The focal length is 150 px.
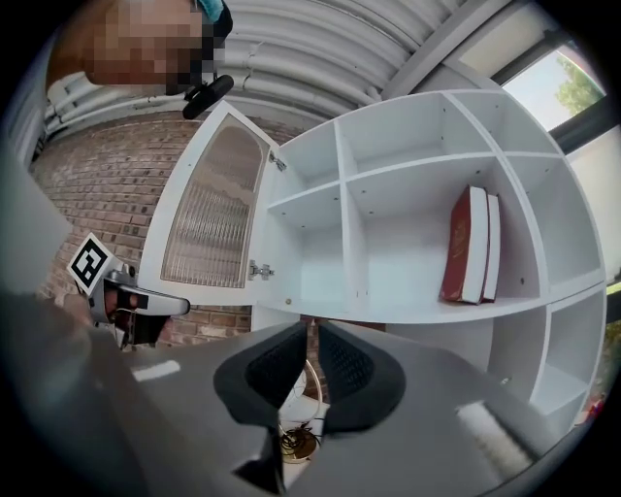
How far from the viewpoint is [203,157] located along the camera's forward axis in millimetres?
308

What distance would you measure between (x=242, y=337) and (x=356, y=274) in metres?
0.294

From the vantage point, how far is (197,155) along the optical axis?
0.294 meters

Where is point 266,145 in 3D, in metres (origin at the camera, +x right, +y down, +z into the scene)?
(-0.179, -0.416, 0.508)

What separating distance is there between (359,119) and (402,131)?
179mm

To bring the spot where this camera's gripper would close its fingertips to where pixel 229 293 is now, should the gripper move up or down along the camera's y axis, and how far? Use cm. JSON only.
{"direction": "down", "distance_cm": 6.6}

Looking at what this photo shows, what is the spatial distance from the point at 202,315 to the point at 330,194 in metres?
0.719

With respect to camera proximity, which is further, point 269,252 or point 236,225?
point 269,252

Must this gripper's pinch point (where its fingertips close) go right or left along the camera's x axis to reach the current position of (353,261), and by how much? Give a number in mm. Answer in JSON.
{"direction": "right", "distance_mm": 102}

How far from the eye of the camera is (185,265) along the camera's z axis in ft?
0.884

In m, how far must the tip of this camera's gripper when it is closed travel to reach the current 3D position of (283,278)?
0.439

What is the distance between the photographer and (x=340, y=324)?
97mm

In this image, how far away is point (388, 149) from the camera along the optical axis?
51.9cm

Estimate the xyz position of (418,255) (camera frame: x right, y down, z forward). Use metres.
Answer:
(0.352, 0.025, 0.416)

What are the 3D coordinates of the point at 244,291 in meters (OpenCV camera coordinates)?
(-0.187, 0.122, 0.382)

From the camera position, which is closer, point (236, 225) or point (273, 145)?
point (236, 225)

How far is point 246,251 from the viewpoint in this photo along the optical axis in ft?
1.340

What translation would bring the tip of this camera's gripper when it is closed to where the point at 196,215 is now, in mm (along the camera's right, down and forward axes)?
(-270, -133, 192)

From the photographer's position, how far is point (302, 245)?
25.85 inches

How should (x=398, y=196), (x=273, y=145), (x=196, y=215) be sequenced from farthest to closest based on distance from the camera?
(x=273, y=145) → (x=398, y=196) → (x=196, y=215)

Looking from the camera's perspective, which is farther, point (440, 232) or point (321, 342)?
point (440, 232)

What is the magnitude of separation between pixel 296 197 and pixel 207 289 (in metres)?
0.348

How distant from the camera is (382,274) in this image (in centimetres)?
46.9

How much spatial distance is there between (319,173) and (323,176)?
0.026 meters

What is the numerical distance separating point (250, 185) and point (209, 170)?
0.141 m

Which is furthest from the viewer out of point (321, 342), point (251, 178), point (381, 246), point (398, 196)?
point (381, 246)

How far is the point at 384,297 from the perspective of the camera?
0.447 metres
